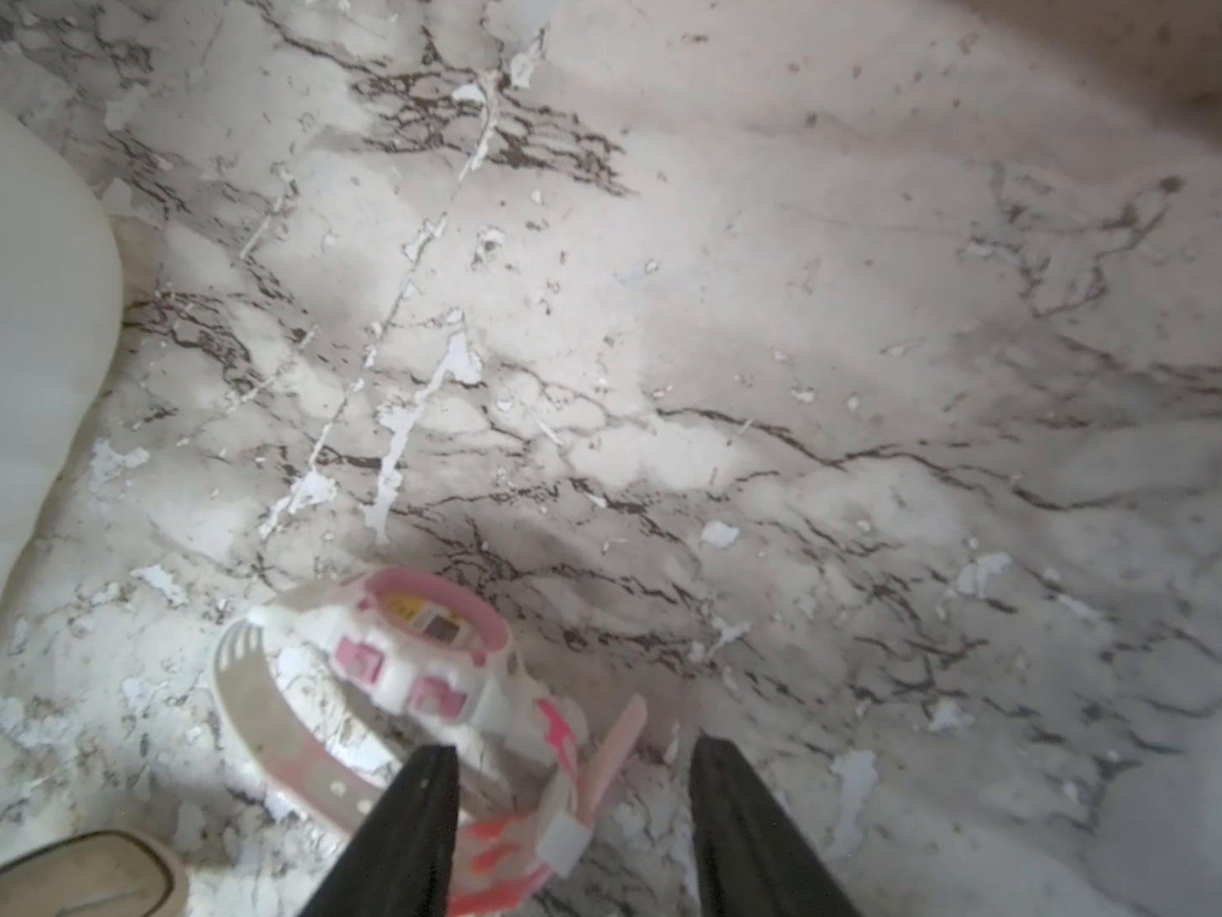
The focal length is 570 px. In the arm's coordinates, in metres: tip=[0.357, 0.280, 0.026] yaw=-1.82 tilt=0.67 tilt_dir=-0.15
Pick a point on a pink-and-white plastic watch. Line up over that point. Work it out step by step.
Pink-and-white plastic watch: pixel (409, 634)
Going straight down, the gripper lands at: (560, 772)
Offset right in the image: about -0.021 m
Offset up in the image: about 0.023 m
Image right, in the arm's axes = (cos(yaw), sin(yaw)) = (cos(-1.82), sin(-1.82)) = (-0.247, -0.969)
Image up, in the arm's axes = (-sin(yaw), cos(yaw)) = (0.969, -0.247)
Move = offset right * image right + offset up * image up = -0.021 * (-0.247, -0.969) + 0.023 * (0.969, -0.247) = (0.027, 0.015) m
New position = tip + move = (0.357, 0.280) + (0.027, 0.015) = (0.384, 0.295) m
Length of the move = sqrt(0.027^2 + 0.015^2) = 0.031 m
Lined up to begin with (within 0.02 m)? 0.031 >= 0.02, so no
